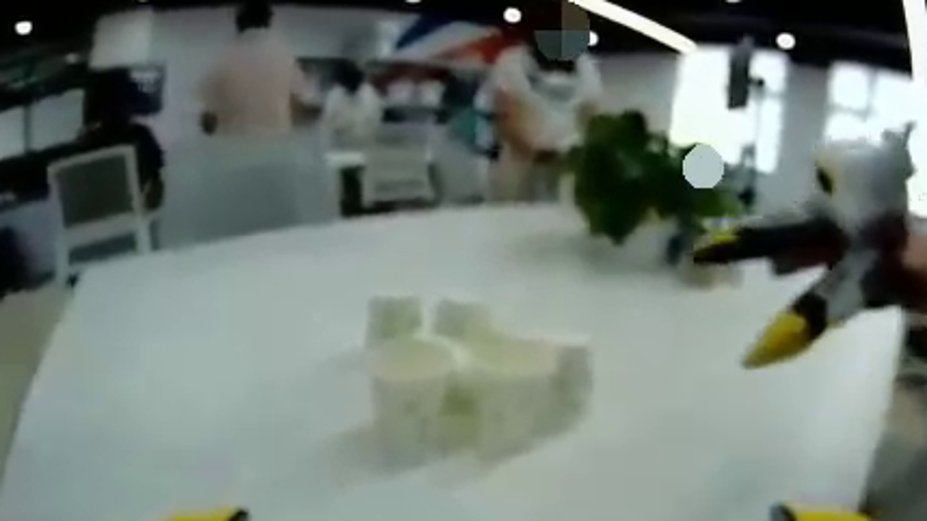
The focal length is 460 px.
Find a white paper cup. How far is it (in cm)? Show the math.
Location: (396, 316)
Opposite edges: (368, 321), (422, 321)
Size in the image = 422 - 368 = 54 px
True size ≈ 5.8 cm
Depth = focal length * true size / size in the image = 460 * 5.8 / 54 = 49.4 cm
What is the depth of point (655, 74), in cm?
539.6
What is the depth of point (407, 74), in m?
4.827
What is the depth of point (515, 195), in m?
1.664
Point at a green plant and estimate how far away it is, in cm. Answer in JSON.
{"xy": [627, 165], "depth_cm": 77.2}
